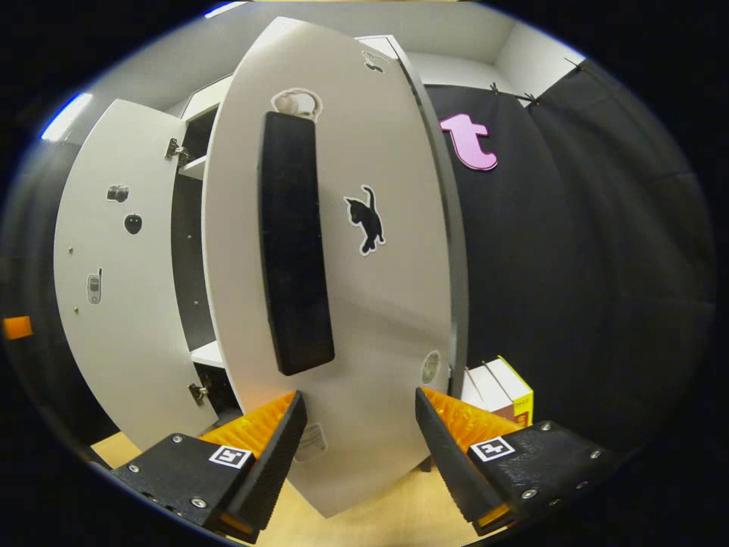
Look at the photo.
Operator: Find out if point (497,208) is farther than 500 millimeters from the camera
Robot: yes
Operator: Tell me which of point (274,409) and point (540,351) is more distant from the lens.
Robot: point (540,351)
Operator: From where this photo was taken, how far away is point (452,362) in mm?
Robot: about 316 millimeters
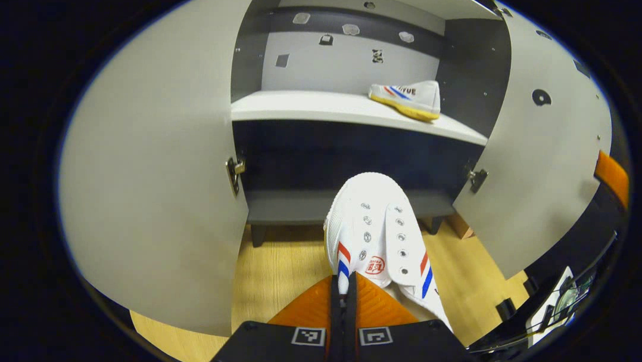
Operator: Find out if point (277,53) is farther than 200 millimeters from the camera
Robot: yes
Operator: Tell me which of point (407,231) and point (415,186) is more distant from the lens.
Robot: point (415,186)
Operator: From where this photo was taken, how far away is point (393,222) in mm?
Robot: about 155 millimeters
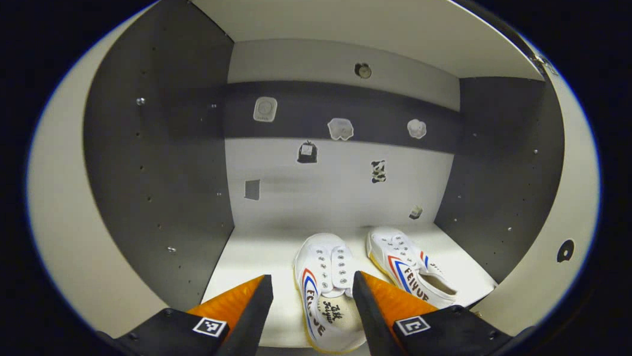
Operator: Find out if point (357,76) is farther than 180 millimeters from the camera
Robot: yes
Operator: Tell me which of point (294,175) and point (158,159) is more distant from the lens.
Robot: point (294,175)
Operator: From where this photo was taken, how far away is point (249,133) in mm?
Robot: about 335 millimeters
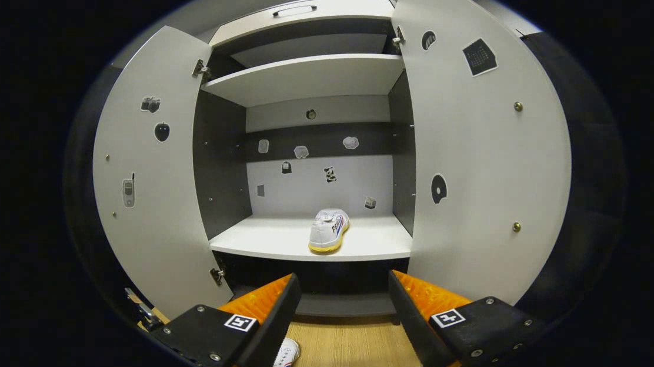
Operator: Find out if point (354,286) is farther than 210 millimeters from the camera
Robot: yes
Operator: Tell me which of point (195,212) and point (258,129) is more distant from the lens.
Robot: point (258,129)
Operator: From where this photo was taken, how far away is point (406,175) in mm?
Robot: about 427 millimeters
